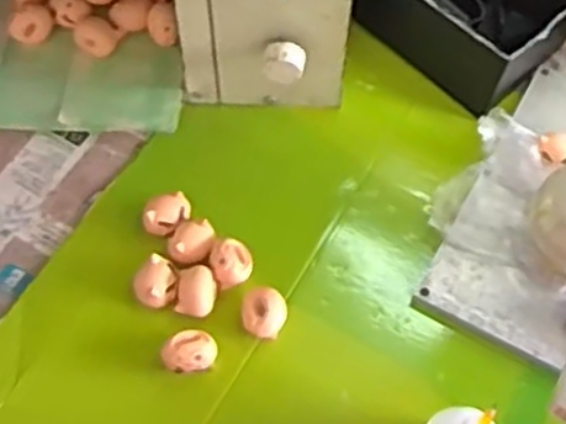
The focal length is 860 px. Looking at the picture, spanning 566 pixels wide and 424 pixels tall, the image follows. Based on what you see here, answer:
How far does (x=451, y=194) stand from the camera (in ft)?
1.743

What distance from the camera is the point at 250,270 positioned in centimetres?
51.8

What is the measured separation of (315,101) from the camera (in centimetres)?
57.8

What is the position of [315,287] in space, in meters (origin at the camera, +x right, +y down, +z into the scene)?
(0.020, 0.047, 0.527)

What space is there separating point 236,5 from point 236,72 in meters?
0.061

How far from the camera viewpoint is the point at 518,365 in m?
0.500

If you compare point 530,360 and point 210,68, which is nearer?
point 530,360

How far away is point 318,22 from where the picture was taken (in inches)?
19.97

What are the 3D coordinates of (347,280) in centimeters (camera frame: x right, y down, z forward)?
(4.0, 4.2, 52.8)

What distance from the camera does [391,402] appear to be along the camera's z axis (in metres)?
0.497

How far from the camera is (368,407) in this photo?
49.6cm

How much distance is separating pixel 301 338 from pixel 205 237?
0.278ft

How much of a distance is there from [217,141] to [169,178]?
0.041 metres

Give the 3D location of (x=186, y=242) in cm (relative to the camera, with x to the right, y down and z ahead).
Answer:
(-5.8, 1.8, 52.0)

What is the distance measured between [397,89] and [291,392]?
22.2 cm

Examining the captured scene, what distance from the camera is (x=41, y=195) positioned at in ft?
1.837

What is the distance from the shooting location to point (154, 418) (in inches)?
19.15

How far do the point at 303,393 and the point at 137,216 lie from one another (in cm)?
15.4

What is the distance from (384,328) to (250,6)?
20.5 centimetres

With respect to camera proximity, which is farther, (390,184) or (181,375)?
(390,184)
